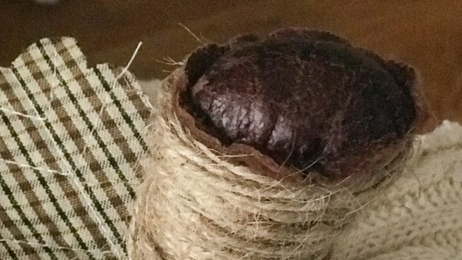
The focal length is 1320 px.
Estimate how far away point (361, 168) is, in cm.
27.2
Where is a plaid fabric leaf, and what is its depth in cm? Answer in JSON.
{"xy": [48, 179], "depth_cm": 36.9}
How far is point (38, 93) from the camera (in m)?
0.38
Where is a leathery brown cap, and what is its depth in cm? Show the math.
Location: (299, 104)
Edges: (169, 89), (429, 118)
Size in the image = sqrt((429 - 169)**2 + (118 - 89)**2) = 262 px
Real size ~ 5.4 cm
Depth = focal length * real size / size in the image = 1320 * 5.4 / 262 = 27.2 cm
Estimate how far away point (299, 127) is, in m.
0.27
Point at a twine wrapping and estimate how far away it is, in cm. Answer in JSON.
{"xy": [223, 255], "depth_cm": 29.7}
